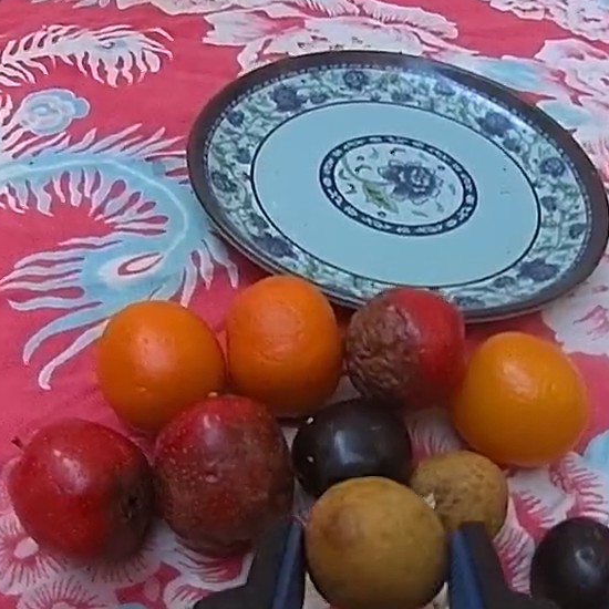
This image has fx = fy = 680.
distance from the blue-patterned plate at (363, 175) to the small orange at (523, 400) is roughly 0.114 metres
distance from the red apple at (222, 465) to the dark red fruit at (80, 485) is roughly 0.030 metres
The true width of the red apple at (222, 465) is 0.028 metres.
